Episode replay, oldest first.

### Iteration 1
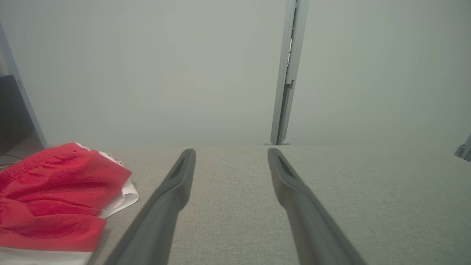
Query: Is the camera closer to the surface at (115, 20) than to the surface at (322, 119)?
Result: Yep
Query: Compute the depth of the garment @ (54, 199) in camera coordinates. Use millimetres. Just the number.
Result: 193
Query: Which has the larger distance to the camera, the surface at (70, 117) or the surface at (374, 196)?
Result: surface at (70, 117)
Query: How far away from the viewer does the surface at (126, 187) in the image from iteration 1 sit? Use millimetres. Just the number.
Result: 279
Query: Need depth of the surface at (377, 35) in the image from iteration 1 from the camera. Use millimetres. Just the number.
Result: 635

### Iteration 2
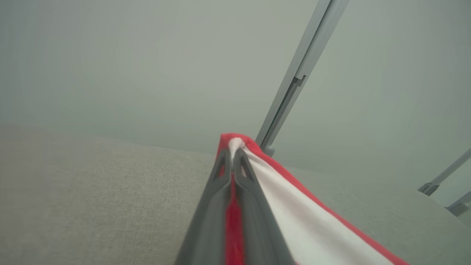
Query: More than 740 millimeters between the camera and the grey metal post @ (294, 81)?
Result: Nope
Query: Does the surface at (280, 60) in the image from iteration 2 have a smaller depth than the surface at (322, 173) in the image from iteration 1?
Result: Nope
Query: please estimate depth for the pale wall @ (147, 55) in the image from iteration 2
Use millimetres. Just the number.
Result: 426
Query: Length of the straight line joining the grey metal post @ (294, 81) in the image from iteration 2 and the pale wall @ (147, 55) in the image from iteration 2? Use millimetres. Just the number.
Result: 390
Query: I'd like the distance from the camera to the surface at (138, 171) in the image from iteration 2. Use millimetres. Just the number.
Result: 235
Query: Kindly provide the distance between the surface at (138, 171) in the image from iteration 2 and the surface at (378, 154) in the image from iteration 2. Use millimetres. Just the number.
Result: 866
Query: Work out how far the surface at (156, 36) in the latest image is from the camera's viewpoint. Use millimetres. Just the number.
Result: 407
